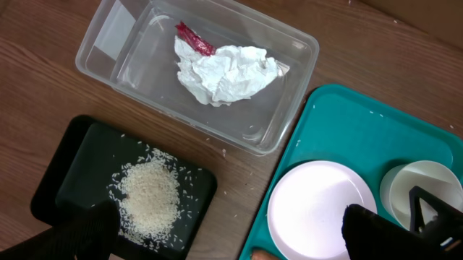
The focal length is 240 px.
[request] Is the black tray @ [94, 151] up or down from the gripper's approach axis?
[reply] Down
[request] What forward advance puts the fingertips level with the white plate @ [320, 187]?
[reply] 259 mm
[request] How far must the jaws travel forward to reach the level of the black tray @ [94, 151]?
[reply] 292 mm
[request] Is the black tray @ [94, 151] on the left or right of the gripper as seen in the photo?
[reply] Left
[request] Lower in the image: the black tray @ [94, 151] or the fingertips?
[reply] The fingertips
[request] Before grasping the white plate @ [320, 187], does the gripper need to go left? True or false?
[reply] False
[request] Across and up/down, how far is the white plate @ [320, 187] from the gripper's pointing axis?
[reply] Right: 157 mm, down: 201 mm
